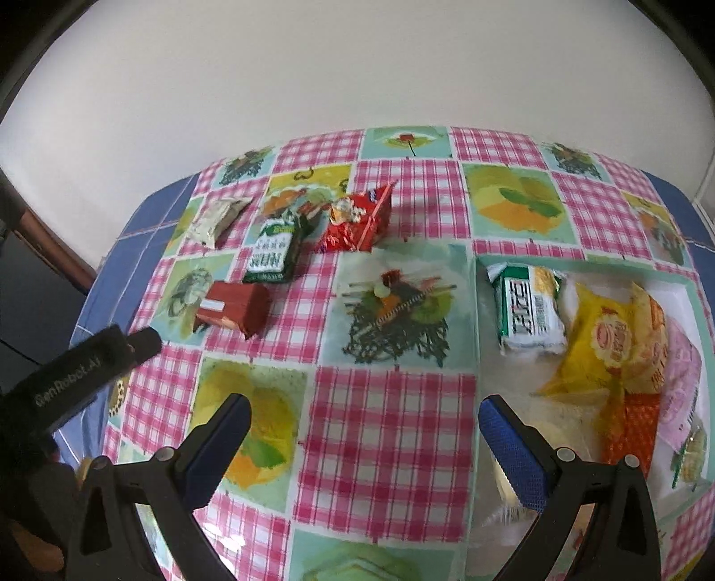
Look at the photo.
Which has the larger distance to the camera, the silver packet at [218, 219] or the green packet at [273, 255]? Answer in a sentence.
Of the silver packet at [218, 219] and the green packet at [273, 255], the camera is farther from the silver packet.
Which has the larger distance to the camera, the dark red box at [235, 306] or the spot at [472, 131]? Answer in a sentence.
Of the dark red box at [235, 306] and the spot at [472, 131], the camera is farther from the spot at [472, 131].
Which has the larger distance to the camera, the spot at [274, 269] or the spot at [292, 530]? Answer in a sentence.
Of the spot at [274, 269] and the spot at [292, 530], the camera is farther from the spot at [274, 269].
